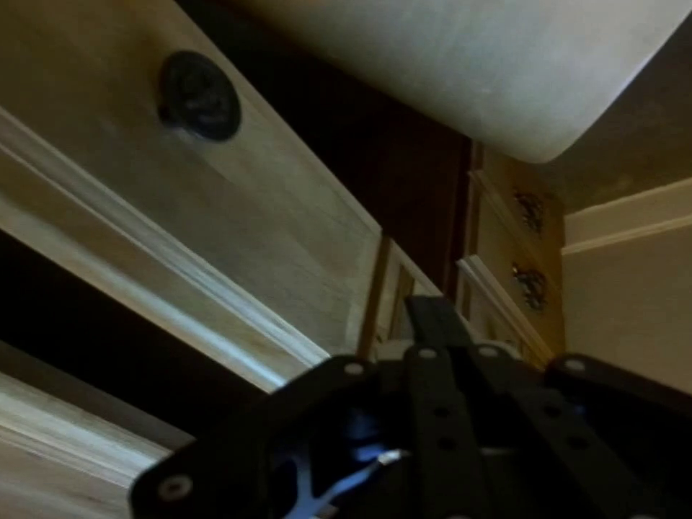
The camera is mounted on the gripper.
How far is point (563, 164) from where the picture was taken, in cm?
96.5 cm
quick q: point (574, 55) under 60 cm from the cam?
yes
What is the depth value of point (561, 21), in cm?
35.9 cm
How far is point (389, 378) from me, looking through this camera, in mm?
126 mm
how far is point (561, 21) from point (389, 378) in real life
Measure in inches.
12.9 in
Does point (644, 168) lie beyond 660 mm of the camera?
yes
